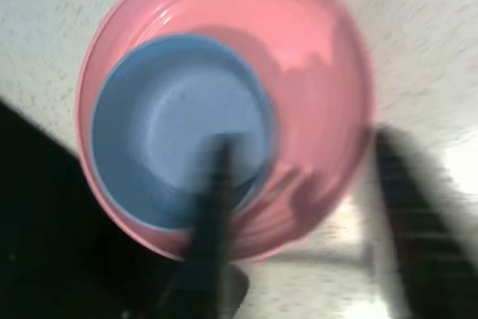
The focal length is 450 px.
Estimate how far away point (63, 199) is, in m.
0.325
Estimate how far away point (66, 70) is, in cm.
32.9
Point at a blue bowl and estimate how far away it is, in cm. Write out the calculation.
Location: (181, 96)
Endpoints: (92, 165), (265, 95)
Size in pixels = √((265 - 92)² + (165 - 95)²) = 187 px
Actual size ≈ 11.1 cm
Depth = focal length · actual size / size in pixels = 450 · 11.1 / 187 = 26.7 cm
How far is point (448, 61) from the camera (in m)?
0.245
